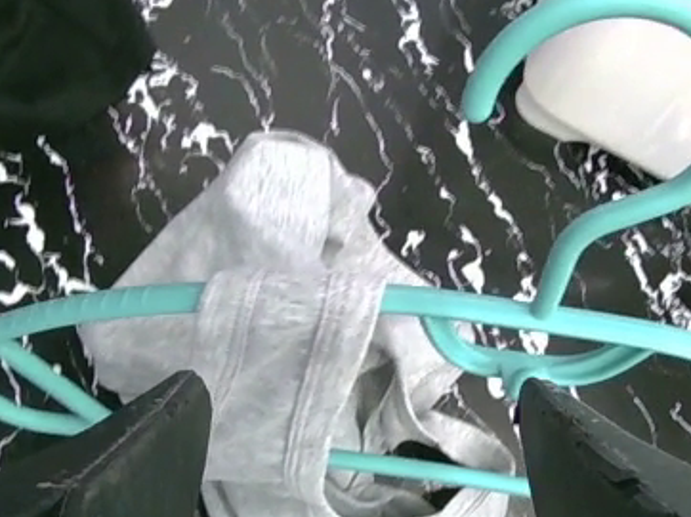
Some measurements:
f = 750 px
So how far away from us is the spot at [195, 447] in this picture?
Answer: 13.6 cm.
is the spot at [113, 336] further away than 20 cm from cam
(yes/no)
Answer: Yes.
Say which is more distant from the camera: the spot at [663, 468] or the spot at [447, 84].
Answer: The spot at [447, 84].
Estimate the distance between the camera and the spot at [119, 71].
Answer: 47.1 cm.
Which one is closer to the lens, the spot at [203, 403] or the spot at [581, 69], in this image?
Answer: The spot at [203, 403].
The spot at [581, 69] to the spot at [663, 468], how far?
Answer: 46.2 cm.
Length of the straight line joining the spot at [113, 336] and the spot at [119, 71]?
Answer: 19.2 cm.
